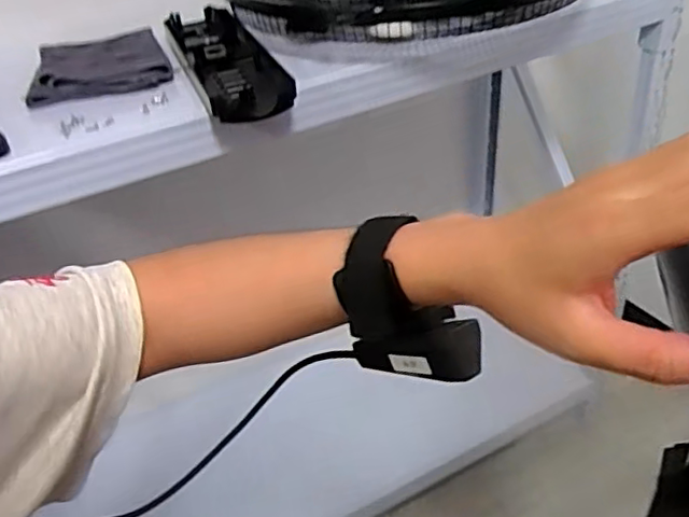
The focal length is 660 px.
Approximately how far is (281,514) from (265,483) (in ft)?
0.265

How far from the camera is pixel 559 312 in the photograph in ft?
0.899

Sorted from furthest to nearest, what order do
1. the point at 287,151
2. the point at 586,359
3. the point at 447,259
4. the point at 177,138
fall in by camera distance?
the point at 287,151
the point at 177,138
the point at 447,259
the point at 586,359

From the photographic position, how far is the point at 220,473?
130.3cm

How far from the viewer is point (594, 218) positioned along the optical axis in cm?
26.1

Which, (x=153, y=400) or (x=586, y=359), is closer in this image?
(x=586, y=359)

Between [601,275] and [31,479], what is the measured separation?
32.6 cm

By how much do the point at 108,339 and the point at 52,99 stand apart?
45.7 centimetres

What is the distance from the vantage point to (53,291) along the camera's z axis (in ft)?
1.207

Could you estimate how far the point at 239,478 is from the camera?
4.246ft

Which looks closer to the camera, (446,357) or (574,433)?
(446,357)

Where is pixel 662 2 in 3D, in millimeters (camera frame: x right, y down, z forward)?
(441, -356, 926)

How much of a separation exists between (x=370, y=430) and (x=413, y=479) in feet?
0.450

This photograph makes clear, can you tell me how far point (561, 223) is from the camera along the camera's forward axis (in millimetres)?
274

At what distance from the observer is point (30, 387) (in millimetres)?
339

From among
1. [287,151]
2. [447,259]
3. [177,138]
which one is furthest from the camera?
[287,151]

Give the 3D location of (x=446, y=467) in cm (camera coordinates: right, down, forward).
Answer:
(18.8, 38.9, 125.9)

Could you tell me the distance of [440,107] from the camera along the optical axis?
826 mm

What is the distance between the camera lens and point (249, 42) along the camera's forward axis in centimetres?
85.2

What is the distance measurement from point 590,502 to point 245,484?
64.6cm

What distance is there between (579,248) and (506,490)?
1.209 meters

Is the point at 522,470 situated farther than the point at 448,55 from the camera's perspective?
Yes

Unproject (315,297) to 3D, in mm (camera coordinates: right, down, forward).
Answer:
(-16, 22, 375)
